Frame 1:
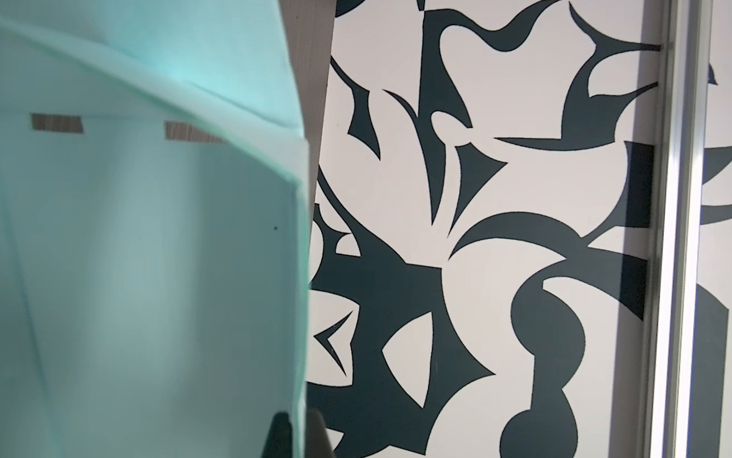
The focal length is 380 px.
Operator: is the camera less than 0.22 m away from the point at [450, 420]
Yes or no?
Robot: no
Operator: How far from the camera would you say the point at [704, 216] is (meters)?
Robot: 0.481 m
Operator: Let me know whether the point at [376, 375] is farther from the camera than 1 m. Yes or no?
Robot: no
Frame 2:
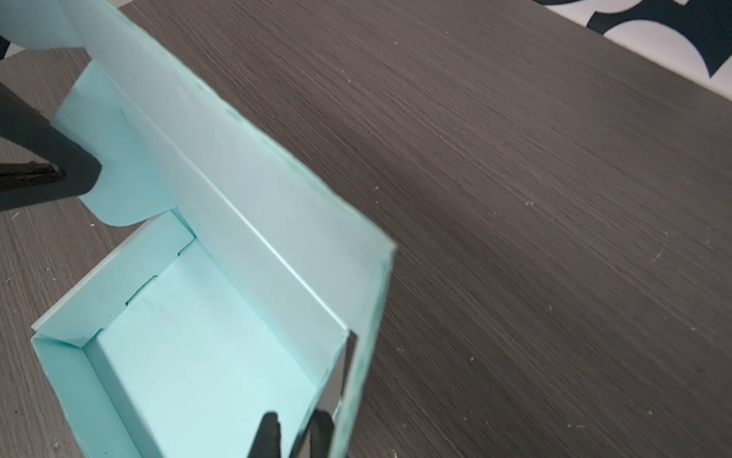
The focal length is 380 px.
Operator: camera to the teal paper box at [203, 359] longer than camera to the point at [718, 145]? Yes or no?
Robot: no
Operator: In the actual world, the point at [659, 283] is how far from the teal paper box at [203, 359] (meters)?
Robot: 0.298 m
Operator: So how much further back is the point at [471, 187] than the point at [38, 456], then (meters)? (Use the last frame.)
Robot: 0.121 m
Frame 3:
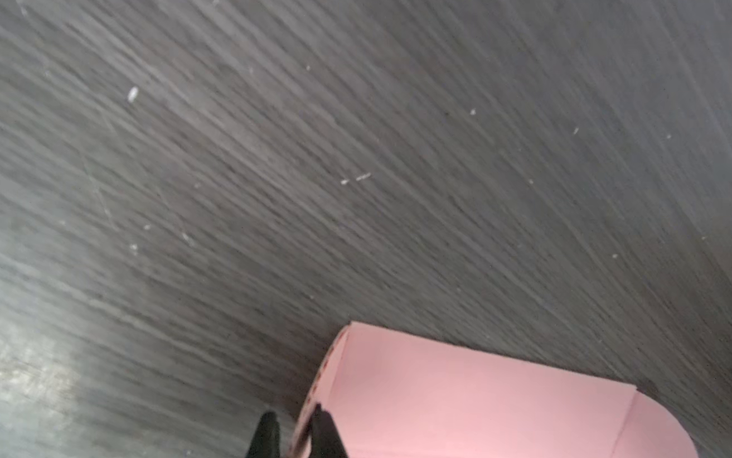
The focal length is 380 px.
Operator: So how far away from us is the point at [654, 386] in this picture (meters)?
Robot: 0.200 m
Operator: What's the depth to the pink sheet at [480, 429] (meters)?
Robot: 0.147 m
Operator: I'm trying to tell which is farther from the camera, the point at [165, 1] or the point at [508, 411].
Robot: the point at [508, 411]
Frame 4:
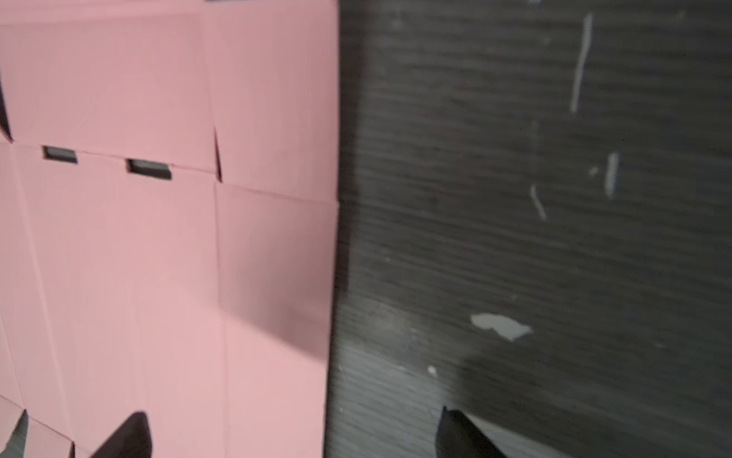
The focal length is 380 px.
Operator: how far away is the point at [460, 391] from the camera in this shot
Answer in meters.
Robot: 0.110 m
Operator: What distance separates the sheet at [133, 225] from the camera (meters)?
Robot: 0.116 m
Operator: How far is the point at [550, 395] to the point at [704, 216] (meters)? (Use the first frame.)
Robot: 0.247 m
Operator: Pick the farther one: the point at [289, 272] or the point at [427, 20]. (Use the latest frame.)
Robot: the point at [289, 272]
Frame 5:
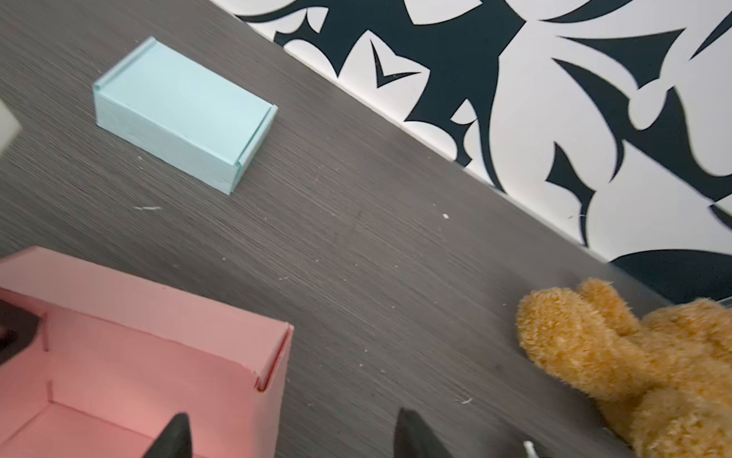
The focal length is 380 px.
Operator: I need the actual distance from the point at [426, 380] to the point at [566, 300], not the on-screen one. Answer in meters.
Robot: 0.148 m
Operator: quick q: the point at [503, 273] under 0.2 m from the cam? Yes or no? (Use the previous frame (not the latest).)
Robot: yes
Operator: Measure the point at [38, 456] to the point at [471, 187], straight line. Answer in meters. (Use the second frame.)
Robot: 0.330 m
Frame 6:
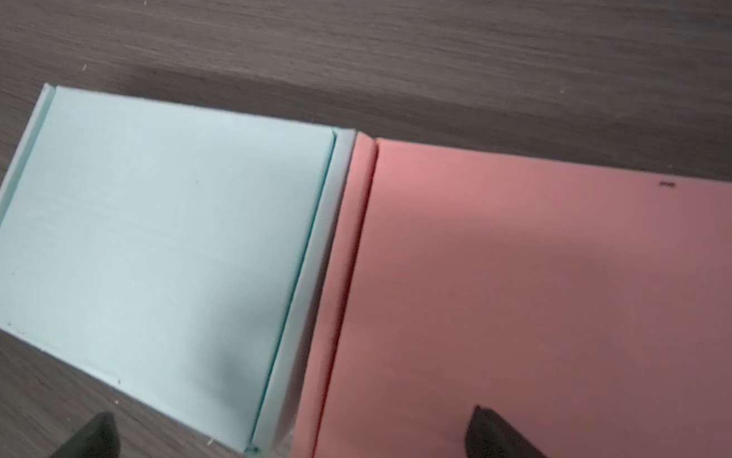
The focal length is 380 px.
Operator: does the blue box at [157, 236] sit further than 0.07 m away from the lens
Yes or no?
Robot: yes
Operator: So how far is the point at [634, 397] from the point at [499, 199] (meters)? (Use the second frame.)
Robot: 0.134 m
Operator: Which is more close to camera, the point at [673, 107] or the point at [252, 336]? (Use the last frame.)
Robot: the point at [252, 336]
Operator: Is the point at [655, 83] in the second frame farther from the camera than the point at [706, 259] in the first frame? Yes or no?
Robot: no
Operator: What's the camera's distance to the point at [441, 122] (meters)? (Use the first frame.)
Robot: 0.534 m
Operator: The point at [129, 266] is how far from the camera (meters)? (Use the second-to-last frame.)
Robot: 0.282 m
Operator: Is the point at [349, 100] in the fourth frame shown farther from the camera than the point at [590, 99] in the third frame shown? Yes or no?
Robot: no
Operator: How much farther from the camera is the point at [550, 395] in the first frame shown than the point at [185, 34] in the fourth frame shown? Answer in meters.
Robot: 0.414 m
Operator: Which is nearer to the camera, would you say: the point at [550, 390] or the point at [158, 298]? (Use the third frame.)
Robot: the point at [158, 298]
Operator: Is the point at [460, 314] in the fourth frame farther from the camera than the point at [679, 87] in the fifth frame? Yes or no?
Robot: no
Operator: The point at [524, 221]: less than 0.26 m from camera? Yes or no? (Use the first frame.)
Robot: no
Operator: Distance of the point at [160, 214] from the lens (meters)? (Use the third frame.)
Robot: 0.081 m
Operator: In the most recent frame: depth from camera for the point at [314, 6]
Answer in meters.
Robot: 0.193 m
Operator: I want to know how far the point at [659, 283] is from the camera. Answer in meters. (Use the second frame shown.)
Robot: 0.285 m
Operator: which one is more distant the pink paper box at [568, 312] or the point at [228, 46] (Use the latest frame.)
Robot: the point at [228, 46]
